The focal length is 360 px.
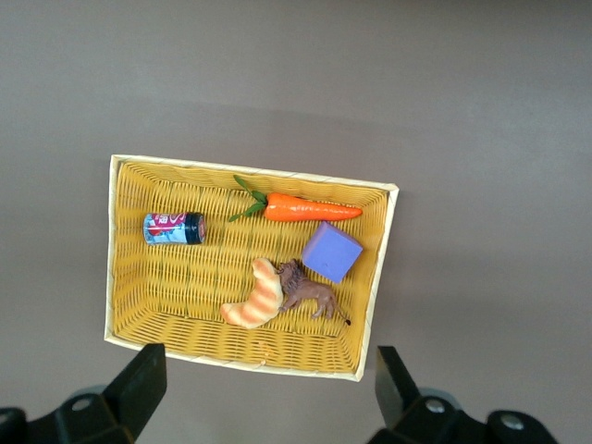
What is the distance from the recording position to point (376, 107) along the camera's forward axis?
52.0cm

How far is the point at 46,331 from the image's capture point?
59.5cm

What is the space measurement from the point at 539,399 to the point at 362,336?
33.7cm

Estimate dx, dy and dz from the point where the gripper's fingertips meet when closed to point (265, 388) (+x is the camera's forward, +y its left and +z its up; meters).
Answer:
(0.435, 0.044, -0.219)

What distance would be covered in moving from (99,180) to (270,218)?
0.908 ft

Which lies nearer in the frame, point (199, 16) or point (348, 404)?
point (199, 16)

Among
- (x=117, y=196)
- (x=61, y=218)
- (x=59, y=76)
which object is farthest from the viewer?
(x=61, y=218)

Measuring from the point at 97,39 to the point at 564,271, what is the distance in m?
0.785

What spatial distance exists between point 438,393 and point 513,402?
124mm

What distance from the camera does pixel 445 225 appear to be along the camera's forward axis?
0.543 metres

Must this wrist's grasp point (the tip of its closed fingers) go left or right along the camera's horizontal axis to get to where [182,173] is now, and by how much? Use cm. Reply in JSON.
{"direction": "left", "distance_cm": 15.2}

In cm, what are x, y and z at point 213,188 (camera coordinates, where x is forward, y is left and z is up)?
(54.3, 12.9, 5.3)

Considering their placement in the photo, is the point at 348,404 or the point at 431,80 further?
the point at 348,404

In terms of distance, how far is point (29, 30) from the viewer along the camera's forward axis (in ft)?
1.702

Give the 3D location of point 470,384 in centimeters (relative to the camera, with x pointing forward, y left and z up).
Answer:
(58.2, -28.2, -26.4)

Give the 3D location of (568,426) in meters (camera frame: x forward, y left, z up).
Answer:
(0.588, -0.446, -0.336)

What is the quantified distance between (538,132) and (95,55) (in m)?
0.659

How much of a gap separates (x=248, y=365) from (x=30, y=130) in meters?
0.486

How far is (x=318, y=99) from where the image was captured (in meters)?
0.521

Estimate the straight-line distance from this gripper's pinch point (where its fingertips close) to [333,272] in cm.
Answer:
33.9

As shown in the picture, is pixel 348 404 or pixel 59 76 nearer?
pixel 59 76

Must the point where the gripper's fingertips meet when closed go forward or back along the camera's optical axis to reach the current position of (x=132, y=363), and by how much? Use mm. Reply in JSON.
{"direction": "back", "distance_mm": 35}

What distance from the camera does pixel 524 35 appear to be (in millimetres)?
498

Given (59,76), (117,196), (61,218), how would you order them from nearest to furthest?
(117,196), (59,76), (61,218)

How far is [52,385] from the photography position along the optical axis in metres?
0.611

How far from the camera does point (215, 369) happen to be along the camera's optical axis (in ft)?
1.957

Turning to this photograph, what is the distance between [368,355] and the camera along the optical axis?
58.1cm
